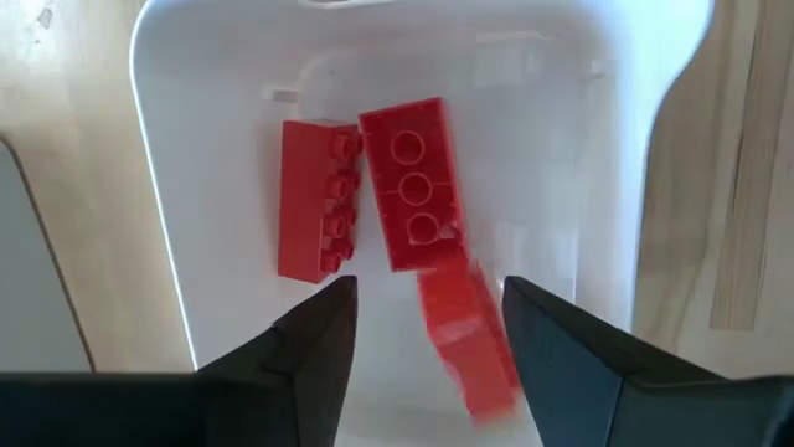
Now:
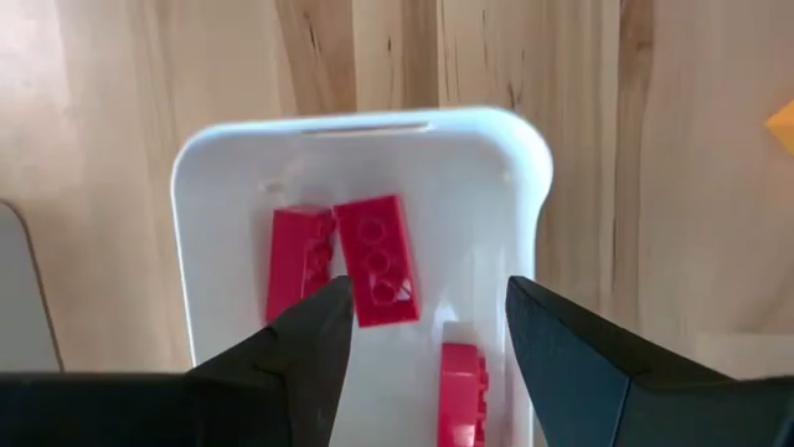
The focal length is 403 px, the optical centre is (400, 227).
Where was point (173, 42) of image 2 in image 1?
out of view
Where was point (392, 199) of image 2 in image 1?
[435, 104]
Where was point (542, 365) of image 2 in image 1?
on the gripper
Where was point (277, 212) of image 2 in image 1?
[287, 125]
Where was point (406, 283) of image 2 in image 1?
[451, 217]
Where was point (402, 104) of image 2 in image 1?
out of view
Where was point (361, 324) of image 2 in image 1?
[394, 268]
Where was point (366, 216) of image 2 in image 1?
[401, 128]
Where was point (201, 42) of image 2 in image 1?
out of view
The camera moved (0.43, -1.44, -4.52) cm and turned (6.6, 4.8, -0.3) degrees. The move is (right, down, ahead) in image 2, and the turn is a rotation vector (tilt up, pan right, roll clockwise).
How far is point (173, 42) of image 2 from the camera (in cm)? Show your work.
In image 1: out of view, so can't triangulate
Depth ≈ 22.9 cm
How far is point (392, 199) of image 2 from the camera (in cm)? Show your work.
In image 1: (435, 104)
Lens distortion: small
Without the rotation = (435, 104) rotated by (-6.6, -4.8, 0.3) degrees = (401, 154)
Shift in y = 154 - 199 = -45 px
Pixels from centre = 154 - 227 = -73 px
Depth = (focal length × move down - pixels from centre × move ahead) / shift = (403 × (-1.44) - (-73) × (-4.52)) / (-45) = (-580.32 - 329.96) / (-45) = -910.28 / (-45) = 20.2 cm
